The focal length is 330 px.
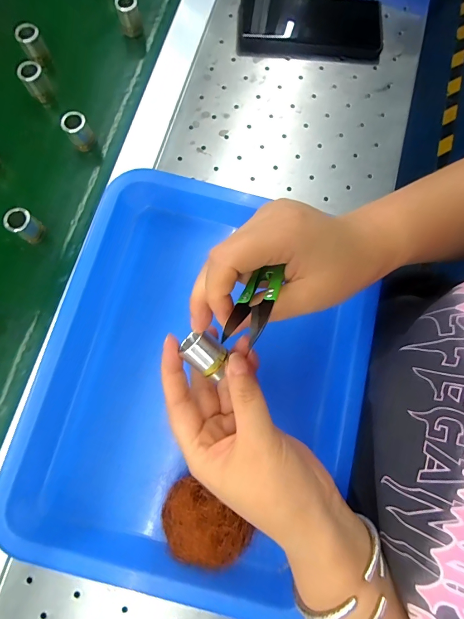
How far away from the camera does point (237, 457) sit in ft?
0.612

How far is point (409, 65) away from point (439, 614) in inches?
19.34

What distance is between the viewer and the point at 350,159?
0.353 m

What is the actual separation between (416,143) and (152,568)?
134.4 cm

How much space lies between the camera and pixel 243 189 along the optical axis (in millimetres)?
345

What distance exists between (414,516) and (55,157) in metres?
0.449

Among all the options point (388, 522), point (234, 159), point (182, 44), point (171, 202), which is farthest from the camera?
point (182, 44)

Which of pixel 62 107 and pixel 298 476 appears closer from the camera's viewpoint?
pixel 298 476

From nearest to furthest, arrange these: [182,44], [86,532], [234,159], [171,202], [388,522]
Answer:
[388,522] < [86,532] < [171,202] < [234,159] < [182,44]

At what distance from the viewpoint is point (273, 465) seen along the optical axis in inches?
7.11

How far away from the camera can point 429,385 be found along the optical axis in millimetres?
218

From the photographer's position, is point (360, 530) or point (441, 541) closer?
point (441, 541)

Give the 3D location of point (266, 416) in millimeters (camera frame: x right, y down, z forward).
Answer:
(20, 61, 190)

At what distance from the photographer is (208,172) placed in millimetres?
346

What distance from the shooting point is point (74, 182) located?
0.350m

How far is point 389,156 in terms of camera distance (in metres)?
0.352

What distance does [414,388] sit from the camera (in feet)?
0.741

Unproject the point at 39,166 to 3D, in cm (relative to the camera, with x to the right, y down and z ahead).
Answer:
(-21.3, -15.9, 37.0)

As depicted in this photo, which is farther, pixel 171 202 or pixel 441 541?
pixel 171 202

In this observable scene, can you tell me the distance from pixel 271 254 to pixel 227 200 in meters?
0.156

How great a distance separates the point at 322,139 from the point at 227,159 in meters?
0.105

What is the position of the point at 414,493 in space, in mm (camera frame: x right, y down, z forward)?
(107, 108, 196)
